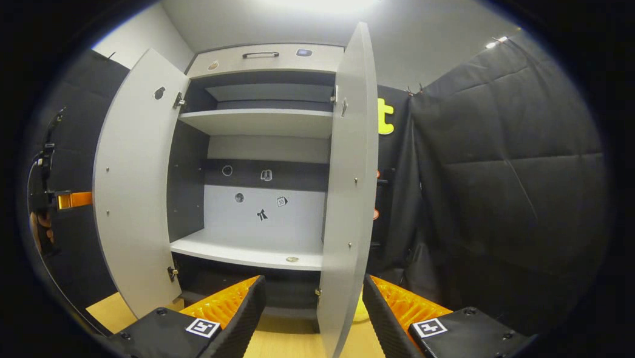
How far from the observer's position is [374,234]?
1060mm

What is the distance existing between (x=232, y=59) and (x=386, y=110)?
38.37 inches

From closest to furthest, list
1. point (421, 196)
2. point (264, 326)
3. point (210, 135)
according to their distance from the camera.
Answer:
1. point (264, 326)
2. point (210, 135)
3. point (421, 196)

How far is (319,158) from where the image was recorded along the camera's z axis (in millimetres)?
775

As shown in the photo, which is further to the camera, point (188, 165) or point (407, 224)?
point (407, 224)

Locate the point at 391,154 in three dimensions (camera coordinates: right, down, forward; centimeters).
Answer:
(44.0, -17.2, 110.3)

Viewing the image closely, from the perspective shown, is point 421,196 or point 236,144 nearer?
point 236,144

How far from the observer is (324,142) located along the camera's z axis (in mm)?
779

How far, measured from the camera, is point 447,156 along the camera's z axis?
2.596 feet

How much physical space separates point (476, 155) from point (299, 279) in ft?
3.038

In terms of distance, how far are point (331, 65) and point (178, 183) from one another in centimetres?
62.2

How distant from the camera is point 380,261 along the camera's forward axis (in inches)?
40.60

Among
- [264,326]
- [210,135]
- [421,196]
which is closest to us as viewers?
[264,326]

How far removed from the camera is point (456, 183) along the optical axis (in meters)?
0.720

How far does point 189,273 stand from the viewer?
0.511 metres

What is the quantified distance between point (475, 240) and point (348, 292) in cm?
68.9

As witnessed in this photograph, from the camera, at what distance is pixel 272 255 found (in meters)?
0.525

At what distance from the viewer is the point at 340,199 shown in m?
0.344

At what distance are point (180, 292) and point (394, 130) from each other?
140.2cm

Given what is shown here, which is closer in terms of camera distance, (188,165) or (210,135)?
(188,165)

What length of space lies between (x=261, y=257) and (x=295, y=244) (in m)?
0.190

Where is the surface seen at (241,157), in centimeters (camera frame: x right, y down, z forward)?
(-30.7, -10.2, 74.4)

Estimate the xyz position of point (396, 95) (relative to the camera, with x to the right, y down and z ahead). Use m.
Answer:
(0.538, -0.671, 1.163)
